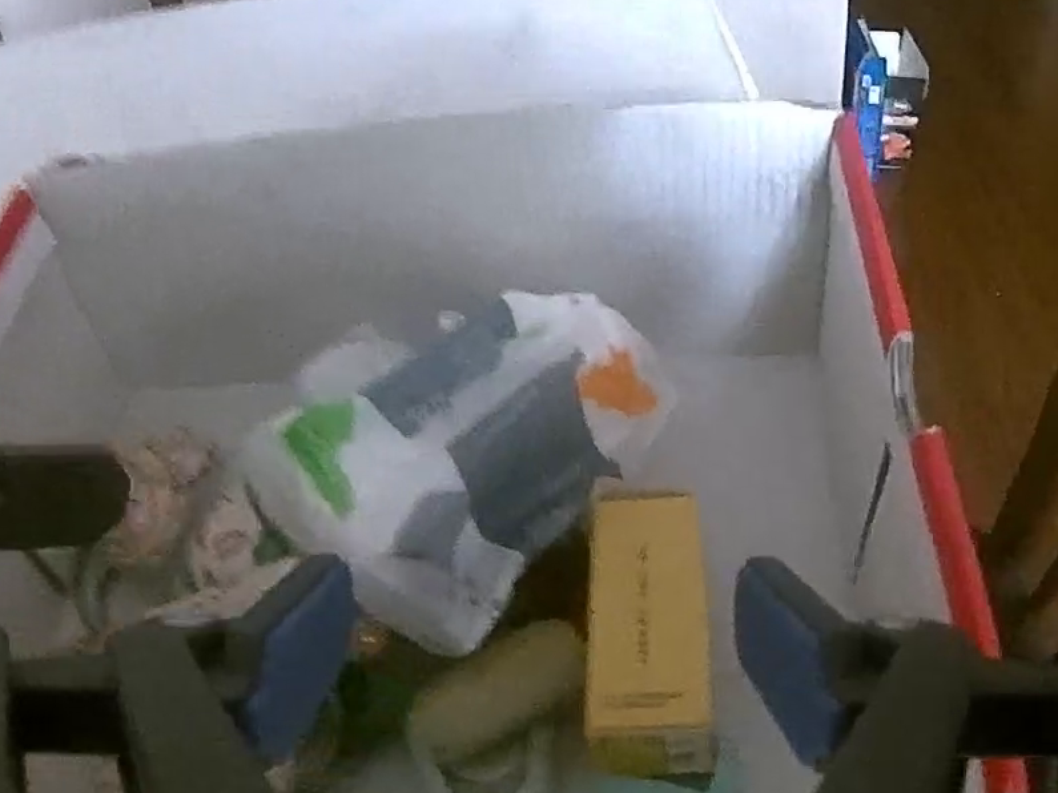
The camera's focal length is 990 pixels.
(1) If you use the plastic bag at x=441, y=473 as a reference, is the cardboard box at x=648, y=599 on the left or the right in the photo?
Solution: right
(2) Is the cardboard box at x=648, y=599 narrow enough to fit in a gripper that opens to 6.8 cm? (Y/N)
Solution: Y
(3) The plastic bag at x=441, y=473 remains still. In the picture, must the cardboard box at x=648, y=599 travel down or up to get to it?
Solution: up
